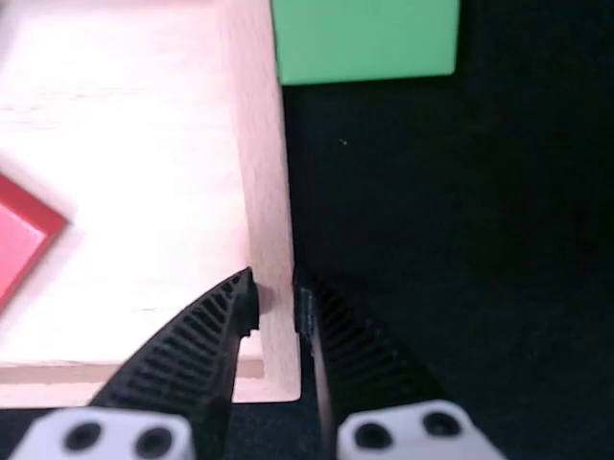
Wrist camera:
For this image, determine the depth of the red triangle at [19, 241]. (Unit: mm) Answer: Maybe 124mm.
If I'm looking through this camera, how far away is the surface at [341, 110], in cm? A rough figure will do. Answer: Maybe 11cm.
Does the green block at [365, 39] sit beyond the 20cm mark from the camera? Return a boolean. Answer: False
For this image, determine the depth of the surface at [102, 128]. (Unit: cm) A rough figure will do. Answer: The camera is 12cm from the surface at [102, 128].
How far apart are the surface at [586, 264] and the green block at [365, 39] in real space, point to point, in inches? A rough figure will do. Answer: The distance is about 3in.
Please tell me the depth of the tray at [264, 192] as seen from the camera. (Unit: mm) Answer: About 117mm.
